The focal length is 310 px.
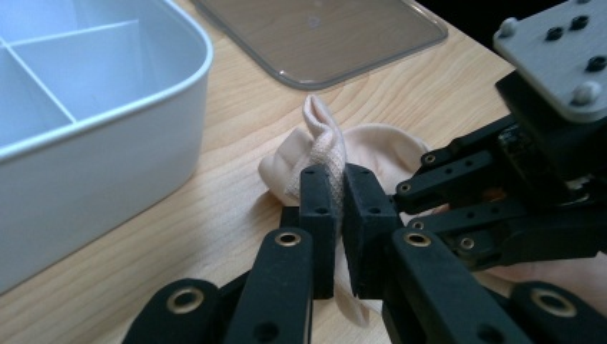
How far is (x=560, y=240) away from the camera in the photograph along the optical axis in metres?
0.12

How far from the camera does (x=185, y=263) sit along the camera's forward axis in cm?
15.4

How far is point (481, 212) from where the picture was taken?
136 millimetres

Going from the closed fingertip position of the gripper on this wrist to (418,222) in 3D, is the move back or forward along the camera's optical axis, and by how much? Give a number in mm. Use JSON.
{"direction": "forward", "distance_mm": 32}

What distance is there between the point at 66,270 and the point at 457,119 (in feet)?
1.06

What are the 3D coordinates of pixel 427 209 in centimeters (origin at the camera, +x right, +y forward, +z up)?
(6.6, 16.5, -2.0)

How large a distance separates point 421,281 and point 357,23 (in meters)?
0.37

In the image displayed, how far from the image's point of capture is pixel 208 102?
0.23 m

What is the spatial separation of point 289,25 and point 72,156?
0.27 m

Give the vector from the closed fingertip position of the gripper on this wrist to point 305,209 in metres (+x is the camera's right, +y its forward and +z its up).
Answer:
(-0.009, -0.033, -0.002)

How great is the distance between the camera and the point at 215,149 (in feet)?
0.66

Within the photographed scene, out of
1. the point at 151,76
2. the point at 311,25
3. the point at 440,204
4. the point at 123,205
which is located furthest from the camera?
the point at 311,25

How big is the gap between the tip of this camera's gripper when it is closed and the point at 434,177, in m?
0.07

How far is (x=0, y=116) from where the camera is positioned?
14.7 cm

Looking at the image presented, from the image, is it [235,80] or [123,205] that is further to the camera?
[235,80]

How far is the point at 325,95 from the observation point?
26.9 centimetres

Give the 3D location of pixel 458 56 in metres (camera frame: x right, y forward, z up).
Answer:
(0.200, 0.398, 0.149)

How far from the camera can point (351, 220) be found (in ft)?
0.28

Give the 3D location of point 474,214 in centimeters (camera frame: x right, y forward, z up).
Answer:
(7.6, 13.7, -1.8)

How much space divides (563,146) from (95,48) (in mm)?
208

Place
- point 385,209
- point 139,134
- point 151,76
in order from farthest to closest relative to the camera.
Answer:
point 151,76 > point 139,134 > point 385,209

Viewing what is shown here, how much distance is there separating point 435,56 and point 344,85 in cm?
16.6

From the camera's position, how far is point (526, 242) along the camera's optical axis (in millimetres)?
125

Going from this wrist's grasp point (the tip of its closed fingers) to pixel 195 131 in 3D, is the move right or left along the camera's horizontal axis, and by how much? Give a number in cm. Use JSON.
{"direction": "left", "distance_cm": 6.2}

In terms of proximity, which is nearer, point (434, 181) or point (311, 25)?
point (434, 181)

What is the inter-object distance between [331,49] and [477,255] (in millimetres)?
250
